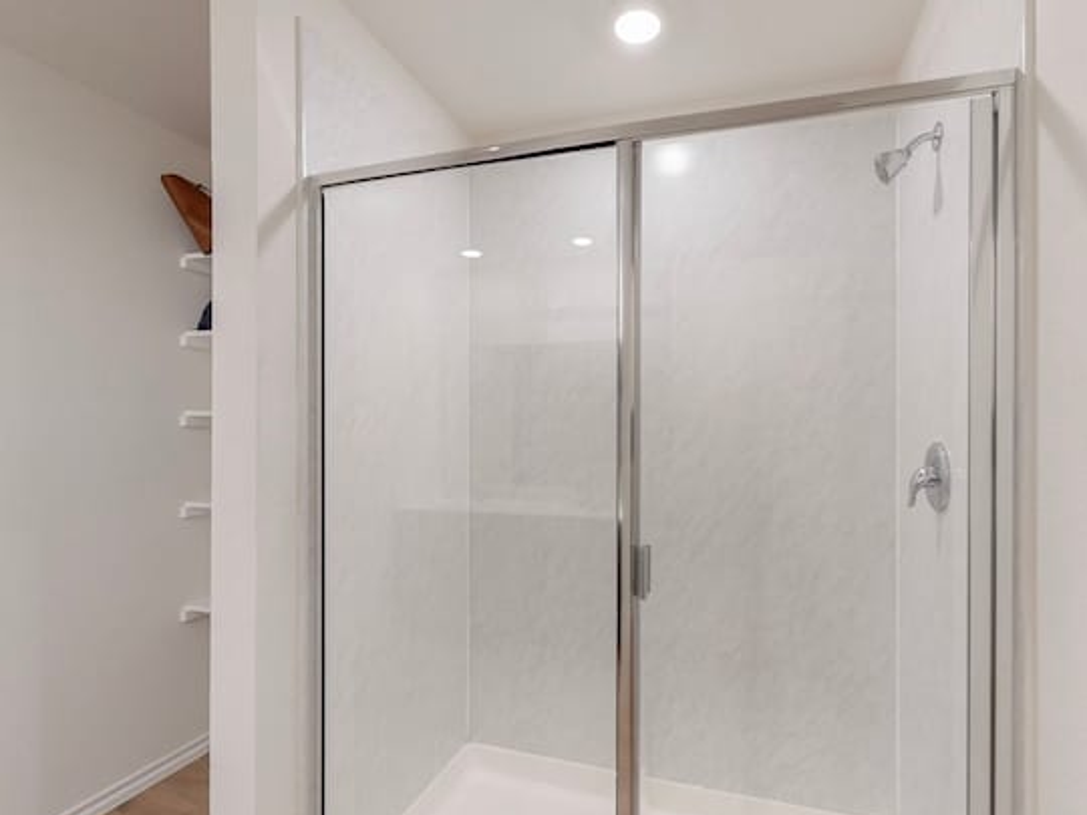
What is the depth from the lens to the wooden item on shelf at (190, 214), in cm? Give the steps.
Edges: (164, 173), (211, 253)
Physical size across the line of sight: about 33.5 cm
Size in pixels = sqrt((211 - 164)^2 + (253 - 173)^2) = 93 px
Focal length: about 650 px
Depth = focal length * physical size / size in pixels = 650 * 33.5 / 93 = 234.1 cm
